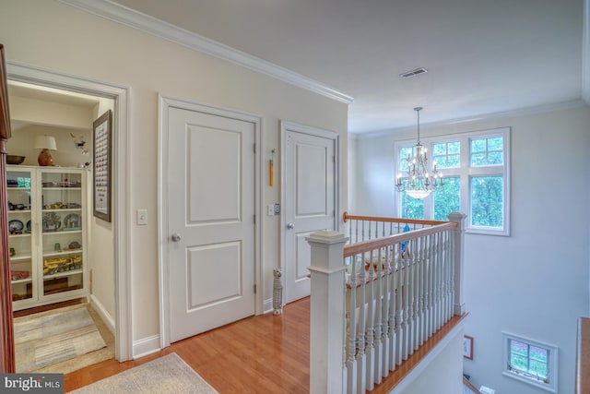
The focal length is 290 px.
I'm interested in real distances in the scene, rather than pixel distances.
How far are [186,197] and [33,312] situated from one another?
8.19 ft

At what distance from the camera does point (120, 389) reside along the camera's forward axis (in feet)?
5.92

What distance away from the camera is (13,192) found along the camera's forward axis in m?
3.38

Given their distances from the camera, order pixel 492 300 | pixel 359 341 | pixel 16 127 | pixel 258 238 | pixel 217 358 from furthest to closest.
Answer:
pixel 492 300, pixel 16 127, pixel 258 238, pixel 217 358, pixel 359 341

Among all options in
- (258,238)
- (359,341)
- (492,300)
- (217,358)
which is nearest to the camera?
(359,341)

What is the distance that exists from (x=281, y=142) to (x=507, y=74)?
263cm

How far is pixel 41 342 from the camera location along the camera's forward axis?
97.2 inches

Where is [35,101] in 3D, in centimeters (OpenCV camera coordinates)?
(-291, -106, 321)

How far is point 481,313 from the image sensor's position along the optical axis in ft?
16.1

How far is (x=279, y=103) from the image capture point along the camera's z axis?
3.13 metres

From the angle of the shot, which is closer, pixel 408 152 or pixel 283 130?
pixel 283 130

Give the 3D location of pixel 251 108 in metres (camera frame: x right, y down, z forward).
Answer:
(-0.44, -0.88, 2.86)

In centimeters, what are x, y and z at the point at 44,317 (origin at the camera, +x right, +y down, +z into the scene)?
(-262, 127, 300)

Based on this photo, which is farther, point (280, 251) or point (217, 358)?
point (280, 251)

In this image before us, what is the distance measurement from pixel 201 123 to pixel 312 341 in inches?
76.8

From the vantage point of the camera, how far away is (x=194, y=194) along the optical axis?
2.48 m

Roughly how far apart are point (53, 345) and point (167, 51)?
2.62 m

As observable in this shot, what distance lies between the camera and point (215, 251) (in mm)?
2617

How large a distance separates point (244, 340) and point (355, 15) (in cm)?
271

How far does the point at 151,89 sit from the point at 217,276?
1.65 meters

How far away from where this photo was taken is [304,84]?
11.0ft

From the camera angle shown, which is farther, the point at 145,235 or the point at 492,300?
the point at 492,300

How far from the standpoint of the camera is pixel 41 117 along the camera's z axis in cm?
323
